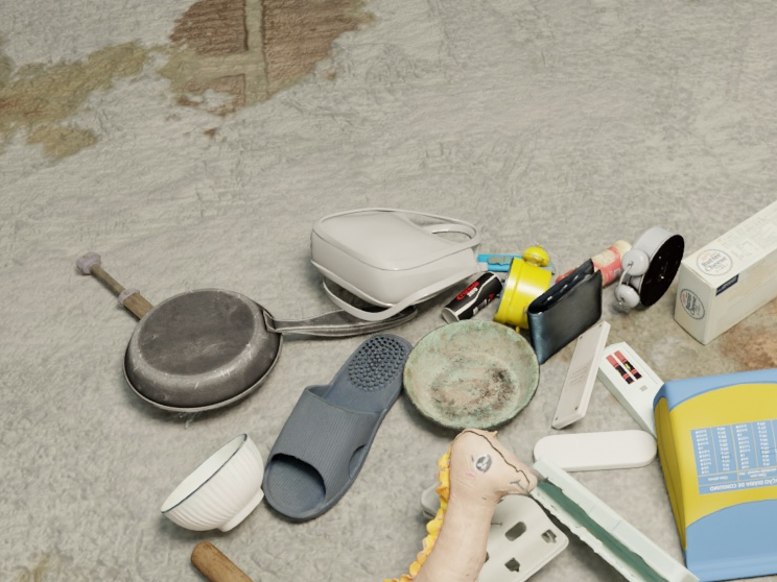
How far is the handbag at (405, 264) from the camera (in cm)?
119.8
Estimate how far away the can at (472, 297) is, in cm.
118.8
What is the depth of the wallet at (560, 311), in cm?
113.2
